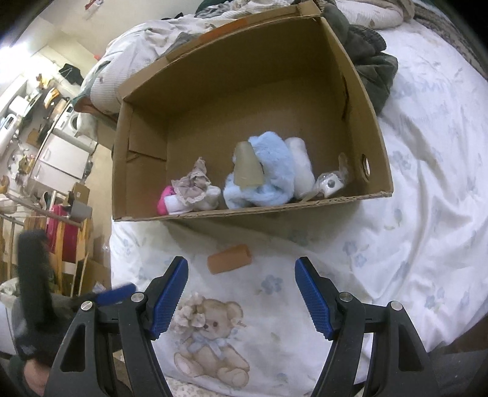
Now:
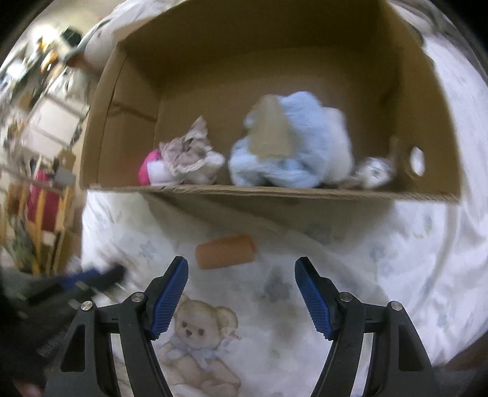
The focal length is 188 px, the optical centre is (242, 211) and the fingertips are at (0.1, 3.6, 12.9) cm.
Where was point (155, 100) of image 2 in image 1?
[163, 144]
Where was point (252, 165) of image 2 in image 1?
[238, 193]
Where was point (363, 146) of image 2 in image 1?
[328, 160]
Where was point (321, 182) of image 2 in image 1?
[291, 197]
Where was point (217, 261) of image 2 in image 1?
[224, 266]
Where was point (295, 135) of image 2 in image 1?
[265, 167]
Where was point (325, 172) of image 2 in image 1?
[292, 190]
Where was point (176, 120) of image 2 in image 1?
[182, 159]
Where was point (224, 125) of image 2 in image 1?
[219, 161]
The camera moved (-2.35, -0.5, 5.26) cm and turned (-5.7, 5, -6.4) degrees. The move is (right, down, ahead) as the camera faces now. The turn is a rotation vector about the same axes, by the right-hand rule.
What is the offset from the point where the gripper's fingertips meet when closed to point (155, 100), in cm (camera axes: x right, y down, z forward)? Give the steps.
Match in image 1: (163, 144)
Lens distortion: too large to triangulate
Depth: about 20.5 cm
Right of the camera: about -11.9 cm
Down from the camera: about -15.2 cm
From the fingertips = (right, down, depth) - fingertips = (-11.9, -15.2, 20.5) - (0.1, 3.6, 12.9) = (-12.0, -18.8, 7.6) cm
Between the fingers? no
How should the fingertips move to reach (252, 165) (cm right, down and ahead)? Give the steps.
Match in image 1: (238, 193)
Lens distortion: small
Corrected for the turn = (238, 193) rotated by (5.7, -5, 6.4) degrees = (224, 172)
Shift in x = 224 - 252 = -28 px
Pixels from centre = 224 - 242 = -18 px
Depth = (focal length * move right - pixels from centre * move ahead) / shift = (188 * (-2.35) - (-18) * 5.26) / (-28) = (-441.8 - (-94.68)) / (-28) = -347.12 / (-28) = 12.4 cm
Right of the camera = (x - centre x) * depth / focal length = (252 - 242) * 12.4 / 188 = 0.7 cm
Down from the camera = (y - centre y) * depth / focal length = (165 - 211) * 12.4 / 188 = -3.0 cm
From the fingertips = (right, down, depth) - fingertips = (0.7, -3.0, 12.4) - (0.1, 3.6, 12.9) = (0.6, -6.6, -0.5) cm
Between the fingers? no
